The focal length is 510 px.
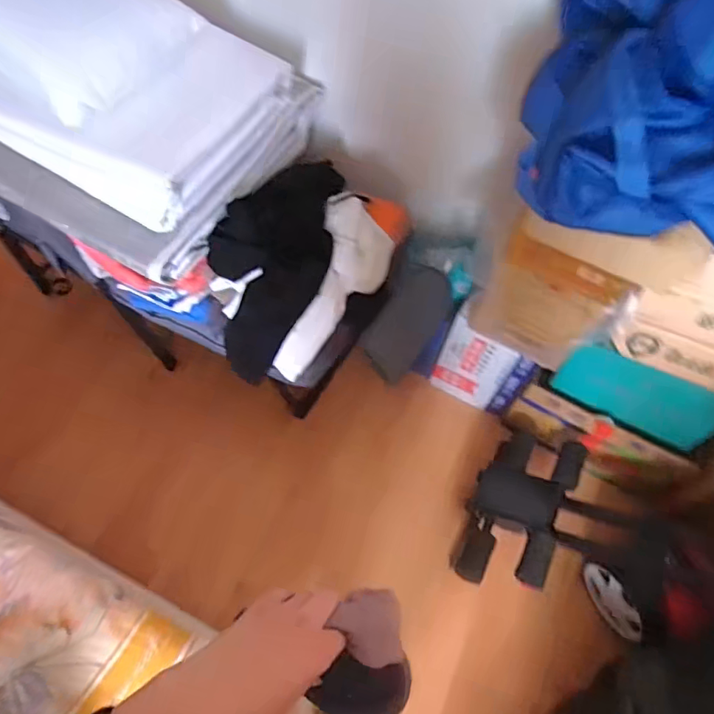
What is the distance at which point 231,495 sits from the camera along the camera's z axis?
136.6 cm

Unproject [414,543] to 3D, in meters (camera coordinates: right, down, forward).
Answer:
(0.145, 0.466, 1.277)

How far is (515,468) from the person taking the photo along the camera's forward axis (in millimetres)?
1296

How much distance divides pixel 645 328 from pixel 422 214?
0.556 metres

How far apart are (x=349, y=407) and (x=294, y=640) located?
0.963m

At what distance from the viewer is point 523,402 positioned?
1.323m

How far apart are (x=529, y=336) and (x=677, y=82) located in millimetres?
604

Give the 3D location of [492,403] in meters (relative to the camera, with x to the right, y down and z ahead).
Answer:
(0.382, 0.132, 1.439)

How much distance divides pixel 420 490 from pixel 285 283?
2.098 ft

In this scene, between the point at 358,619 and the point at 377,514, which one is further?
the point at 377,514

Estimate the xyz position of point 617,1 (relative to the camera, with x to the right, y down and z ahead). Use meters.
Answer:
(0.374, -0.509, 0.732)

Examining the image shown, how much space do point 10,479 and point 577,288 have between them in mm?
1530

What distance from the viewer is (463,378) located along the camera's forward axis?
1434 mm

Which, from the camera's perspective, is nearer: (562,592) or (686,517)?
(686,517)

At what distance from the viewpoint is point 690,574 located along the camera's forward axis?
1.079m

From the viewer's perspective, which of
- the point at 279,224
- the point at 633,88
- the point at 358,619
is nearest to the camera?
the point at 358,619

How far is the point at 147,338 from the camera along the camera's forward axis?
1.505 metres

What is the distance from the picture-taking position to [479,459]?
4.697 feet

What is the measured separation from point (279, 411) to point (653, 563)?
97.2 centimetres

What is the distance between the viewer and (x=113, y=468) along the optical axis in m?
1.408

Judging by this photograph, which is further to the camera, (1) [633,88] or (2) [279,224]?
(2) [279,224]

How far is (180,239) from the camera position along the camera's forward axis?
1.007 meters

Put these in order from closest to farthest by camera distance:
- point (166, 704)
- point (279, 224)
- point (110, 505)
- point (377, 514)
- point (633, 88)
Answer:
point (166, 704) → point (633, 88) → point (279, 224) → point (377, 514) → point (110, 505)
